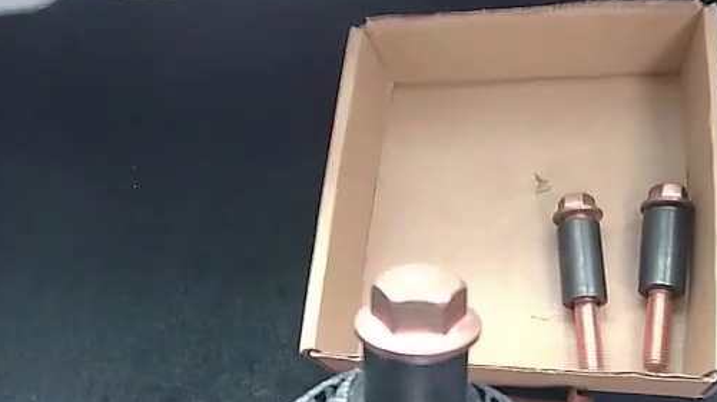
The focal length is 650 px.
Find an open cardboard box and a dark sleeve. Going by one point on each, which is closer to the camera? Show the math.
Open cardboard box: pixel (530, 110), depth ~ 29.7 cm
Dark sleeve: pixel (415, 396), depth ~ 11.2 cm
Comparison: 11.2 < 29.7
Answer: dark sleeve
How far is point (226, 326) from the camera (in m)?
0.299
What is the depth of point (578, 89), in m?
0.295
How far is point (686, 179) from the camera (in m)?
0.272
